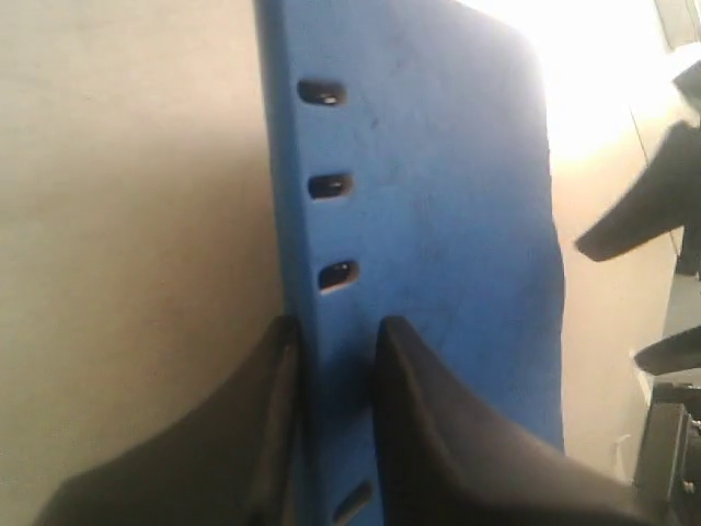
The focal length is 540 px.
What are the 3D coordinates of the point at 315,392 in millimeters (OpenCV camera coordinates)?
(-5, 24, 84)

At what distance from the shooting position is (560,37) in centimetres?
45.6

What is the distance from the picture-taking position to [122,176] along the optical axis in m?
0.16

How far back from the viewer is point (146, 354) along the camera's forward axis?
15.2 cm

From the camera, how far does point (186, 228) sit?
0.558ft

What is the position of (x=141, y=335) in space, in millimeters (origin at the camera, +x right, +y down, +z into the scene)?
(-58, 27, 152)

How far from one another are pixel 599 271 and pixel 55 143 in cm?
38.4

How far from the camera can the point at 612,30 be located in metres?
0.58

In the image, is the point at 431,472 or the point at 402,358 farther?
the point at 402,358

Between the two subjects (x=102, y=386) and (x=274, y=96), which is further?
(x=102, y=386)

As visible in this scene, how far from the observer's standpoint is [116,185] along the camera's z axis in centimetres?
15.7

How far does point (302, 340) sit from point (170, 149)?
0.311 ft

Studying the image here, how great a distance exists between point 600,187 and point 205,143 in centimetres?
37.2

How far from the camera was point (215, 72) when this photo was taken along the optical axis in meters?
0.19

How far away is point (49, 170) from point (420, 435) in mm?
124

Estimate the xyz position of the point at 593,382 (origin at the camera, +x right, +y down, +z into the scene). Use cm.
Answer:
(16.3, 9.6, 36.2)

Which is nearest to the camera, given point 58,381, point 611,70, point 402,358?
point 402,358

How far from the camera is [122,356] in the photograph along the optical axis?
14.7cm

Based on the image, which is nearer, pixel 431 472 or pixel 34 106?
pixel 431 472

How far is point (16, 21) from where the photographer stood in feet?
0.49

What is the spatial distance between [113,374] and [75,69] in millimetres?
87

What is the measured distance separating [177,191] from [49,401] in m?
0.07

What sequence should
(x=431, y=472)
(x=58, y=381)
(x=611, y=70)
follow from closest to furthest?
(x=431, y=472)
(x=58, y=381)
(x=611, y=70)
